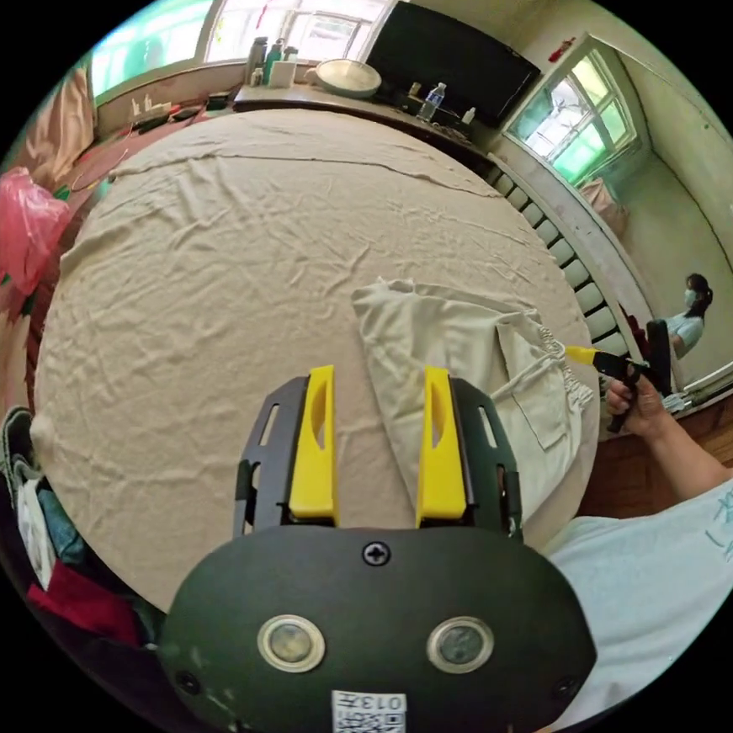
Operator: Need depth of pixel column 346, row 396 from the camera.
Robot: 22.6 centimeters
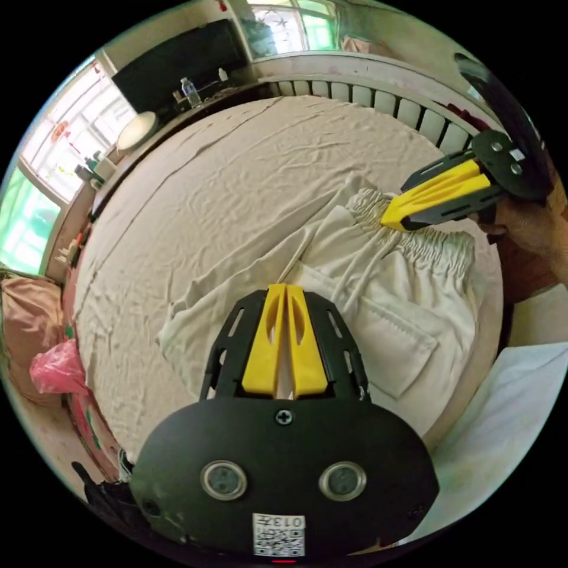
Operator: Need depth of pixel column 142, row 285 from the camera.
Robot: 24.7 centimeters
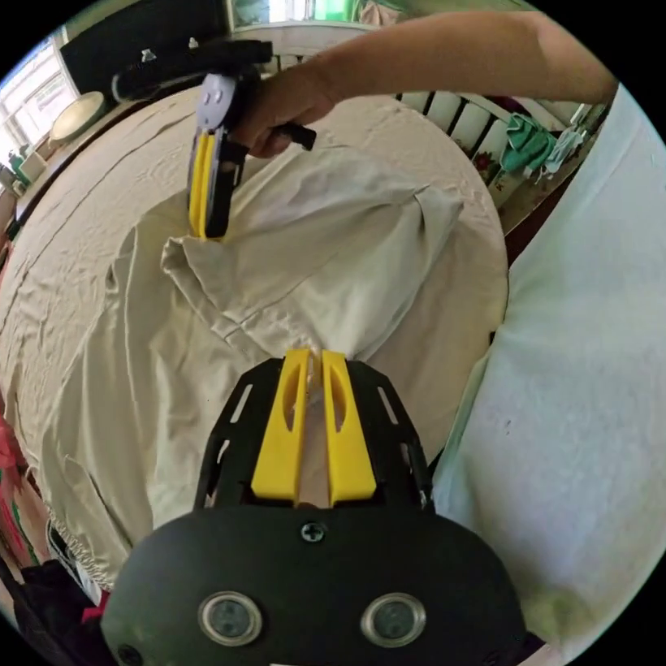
Operator: Need depth of pixel column 316, row 466 from the camera.
Robot: 19.1 centimeters
